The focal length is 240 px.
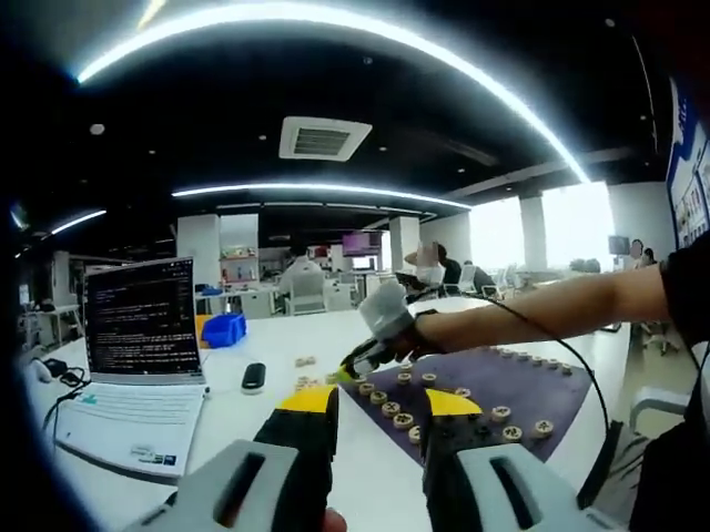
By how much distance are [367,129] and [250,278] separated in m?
2.905

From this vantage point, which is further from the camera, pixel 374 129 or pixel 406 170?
pixel 406 170

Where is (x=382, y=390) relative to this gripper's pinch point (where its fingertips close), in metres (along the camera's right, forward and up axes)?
(0.021, 0.260, -0.135)

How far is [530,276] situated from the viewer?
13.675 feet

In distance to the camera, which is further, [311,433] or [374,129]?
[374,129]

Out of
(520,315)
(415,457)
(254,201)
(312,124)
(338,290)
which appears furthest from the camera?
(254,201)

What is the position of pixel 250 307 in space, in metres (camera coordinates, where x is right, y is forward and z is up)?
(-1.628, 2.834, -0.294)

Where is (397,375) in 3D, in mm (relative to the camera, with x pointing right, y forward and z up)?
(52, 447, -181)

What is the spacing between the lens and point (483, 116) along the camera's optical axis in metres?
2.038

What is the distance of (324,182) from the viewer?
156.18 inches

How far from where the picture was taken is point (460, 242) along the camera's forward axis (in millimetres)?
5949

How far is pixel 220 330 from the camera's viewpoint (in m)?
0.624

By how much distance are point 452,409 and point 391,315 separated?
0.837 feet

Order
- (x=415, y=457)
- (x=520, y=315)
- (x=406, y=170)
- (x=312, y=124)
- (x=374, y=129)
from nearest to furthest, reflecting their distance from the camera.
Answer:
1. (x=415, y=457)
2. (x=520, y=315)
3. (x=312, y=124)
4. (x=374, y=129)
5. (x=406, y=170)

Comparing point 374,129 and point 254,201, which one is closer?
point 374,129

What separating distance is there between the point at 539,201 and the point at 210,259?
727.1cm

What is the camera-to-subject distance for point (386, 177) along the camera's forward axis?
405.9 centimetres

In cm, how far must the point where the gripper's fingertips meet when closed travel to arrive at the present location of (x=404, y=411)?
24.1

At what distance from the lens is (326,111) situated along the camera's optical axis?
1.881m

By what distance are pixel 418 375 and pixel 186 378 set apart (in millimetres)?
460

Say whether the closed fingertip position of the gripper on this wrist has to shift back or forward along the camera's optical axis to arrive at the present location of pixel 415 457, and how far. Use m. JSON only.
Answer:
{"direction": "forward", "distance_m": 0.089}

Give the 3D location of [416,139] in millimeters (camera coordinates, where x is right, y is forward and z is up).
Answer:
(607, 2691, 1989)

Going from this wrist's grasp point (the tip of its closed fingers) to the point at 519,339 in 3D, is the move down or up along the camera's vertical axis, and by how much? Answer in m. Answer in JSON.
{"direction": "down", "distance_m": 0.023}

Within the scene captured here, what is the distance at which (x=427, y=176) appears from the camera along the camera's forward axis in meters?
4.063

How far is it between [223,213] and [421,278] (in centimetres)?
470.7

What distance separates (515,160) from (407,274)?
2929mm

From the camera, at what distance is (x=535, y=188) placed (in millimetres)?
3818
